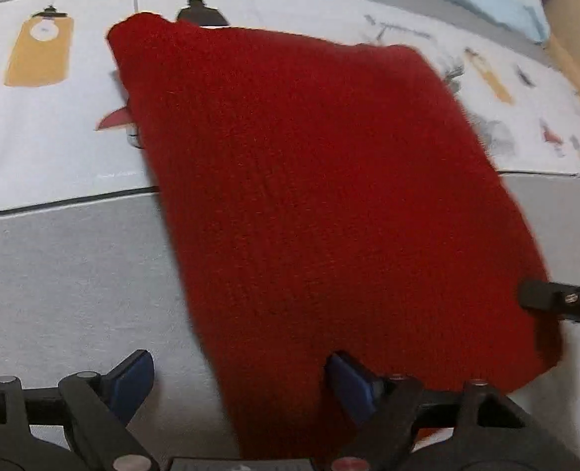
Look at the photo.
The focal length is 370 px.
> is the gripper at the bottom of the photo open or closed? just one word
open
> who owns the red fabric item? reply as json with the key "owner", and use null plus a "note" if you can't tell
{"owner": null, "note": "can't tell from the photo"}
> Which of the two, the red knit garment located at (304, 184) or the spot at pixel (423, 35), is further from the camera?
the spot at pixel (423, 35)
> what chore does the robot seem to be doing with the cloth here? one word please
folding
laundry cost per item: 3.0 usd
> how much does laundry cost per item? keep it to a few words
3.0 usd per item
> Which has the lower depth value, the spot at pixel (530, 463) or the spot at pixel (266, 59)?
the spot at pixel (530, 463)
